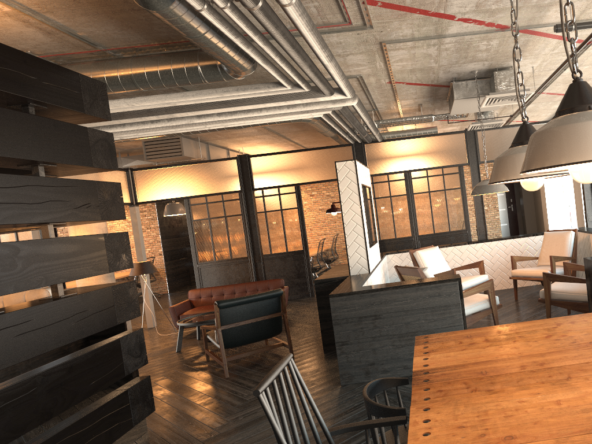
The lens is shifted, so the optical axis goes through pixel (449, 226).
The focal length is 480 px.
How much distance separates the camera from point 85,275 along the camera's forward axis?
10.7ft

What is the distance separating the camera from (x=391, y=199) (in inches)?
372

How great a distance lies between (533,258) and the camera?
282 inches

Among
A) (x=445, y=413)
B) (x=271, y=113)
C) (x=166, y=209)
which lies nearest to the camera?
(x=445, y=413)

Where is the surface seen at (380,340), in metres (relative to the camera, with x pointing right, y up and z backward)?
(-0.61, -1.02, -4.29)

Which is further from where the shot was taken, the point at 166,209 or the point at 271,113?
the point at 166,209

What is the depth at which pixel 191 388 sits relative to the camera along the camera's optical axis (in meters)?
4.74

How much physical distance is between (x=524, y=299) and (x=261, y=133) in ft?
17.4

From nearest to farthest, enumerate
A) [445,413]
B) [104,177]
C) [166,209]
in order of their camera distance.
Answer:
[445,413] → [104,177] → [166,209]

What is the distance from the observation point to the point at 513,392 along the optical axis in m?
1.75

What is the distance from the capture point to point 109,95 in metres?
5.18

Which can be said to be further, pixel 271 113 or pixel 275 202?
pixel 275 202

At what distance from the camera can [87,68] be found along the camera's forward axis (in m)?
3.88

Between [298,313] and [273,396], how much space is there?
380cm

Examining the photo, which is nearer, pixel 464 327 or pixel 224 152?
pixel 464 327

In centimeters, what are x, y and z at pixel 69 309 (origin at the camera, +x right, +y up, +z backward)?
(-242, -53, -307)

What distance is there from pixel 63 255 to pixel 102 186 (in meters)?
0.67

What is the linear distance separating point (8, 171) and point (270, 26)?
2275 millimetres

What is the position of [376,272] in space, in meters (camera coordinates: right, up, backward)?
(-0.90, -0.57, -6.00)

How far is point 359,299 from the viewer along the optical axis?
4.26m

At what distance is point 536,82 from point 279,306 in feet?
15.4

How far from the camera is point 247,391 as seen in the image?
14.6ft

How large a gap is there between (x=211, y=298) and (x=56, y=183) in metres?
4.89
